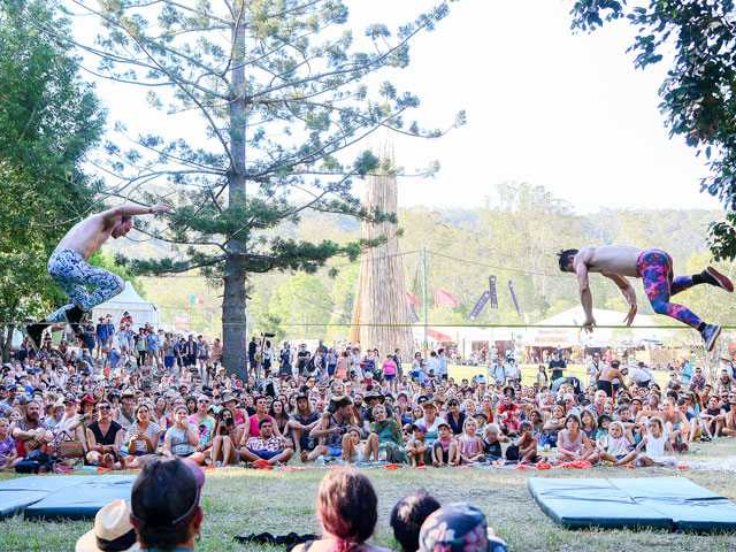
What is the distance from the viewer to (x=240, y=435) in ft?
29.8

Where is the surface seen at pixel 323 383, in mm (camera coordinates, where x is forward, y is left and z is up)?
(15009, 883, -2143)

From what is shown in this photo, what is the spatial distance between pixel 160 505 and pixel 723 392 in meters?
13.6

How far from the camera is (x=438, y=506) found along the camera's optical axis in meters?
2.31

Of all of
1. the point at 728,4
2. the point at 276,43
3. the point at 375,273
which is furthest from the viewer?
the point at 375,273

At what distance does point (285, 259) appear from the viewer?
16065mm

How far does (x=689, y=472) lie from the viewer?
27.0 feet

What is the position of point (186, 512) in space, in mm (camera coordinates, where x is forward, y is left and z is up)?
(2014, 484, -632)

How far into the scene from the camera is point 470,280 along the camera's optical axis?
5721cm

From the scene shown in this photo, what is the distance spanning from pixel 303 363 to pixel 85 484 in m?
10.7

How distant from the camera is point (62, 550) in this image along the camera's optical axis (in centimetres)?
457

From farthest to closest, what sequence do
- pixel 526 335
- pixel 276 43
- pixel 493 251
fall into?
1. pixel 493 251
2. pixel 526 335
3. pixel 276 43

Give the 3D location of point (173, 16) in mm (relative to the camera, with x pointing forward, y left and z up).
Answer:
(15819, 4094, 5447)

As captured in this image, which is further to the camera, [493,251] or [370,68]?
[493,251]

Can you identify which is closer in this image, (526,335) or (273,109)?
(273,109)

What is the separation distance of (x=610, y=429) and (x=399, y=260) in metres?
18.0

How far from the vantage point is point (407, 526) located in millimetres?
2328

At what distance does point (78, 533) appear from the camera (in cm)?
495

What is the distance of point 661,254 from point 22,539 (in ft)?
15.8

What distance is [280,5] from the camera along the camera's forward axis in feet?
52.9

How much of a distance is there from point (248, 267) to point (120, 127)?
12.9 ft

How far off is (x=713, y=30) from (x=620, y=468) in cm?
509
